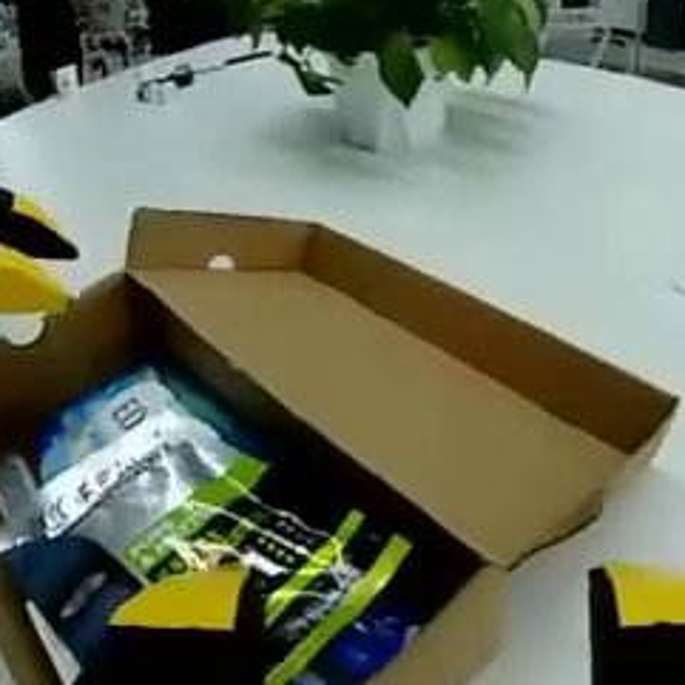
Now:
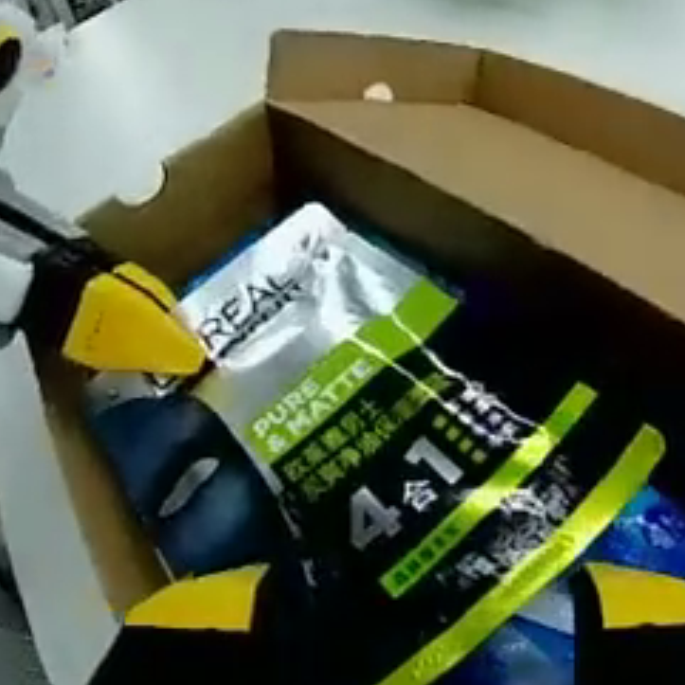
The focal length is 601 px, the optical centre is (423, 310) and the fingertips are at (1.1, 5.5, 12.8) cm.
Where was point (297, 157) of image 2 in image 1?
[152, 315]
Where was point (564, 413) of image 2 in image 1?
[347, 526]
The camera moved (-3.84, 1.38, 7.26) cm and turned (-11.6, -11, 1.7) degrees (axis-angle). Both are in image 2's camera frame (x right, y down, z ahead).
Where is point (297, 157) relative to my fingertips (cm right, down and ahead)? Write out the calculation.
In image 1: (152, 315)
Lens distortion: too large to triangulate
Estimated depth ≈ 28.5 cm
Right of the camera ≈ -6.2 cm
Down from the camera ≈ -7.5 cm
Offset = (right, down, depth) - fingertips = (-6.2, -7.5, 28.5) - (1.1, 5.5, 12.8) = (-7.3, -13.0, 15.7) cm
Between the fingers? no
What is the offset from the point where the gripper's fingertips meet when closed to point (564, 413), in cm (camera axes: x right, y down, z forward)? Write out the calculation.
In image 1: (347, 526)
Lens distortion: too large to triangulate
Estimated depth ≈ 15.8 cm
Right of the camera = (x - centre x) * depth / focal length = (564 - 423) * 15.8 / 601 = 3.7 cm
Down from the camera = (y - centre y) * depth / focal length = (413 - 310) * 15.8 / 601 = 2.7 cm
Offset = (right, down, depth) - fingertips = (3.7, 2.7, 15.8) - (1.1, 5.5, 12.8) = (2.6, -2.8, 3.0) cm
Between the fingers? no
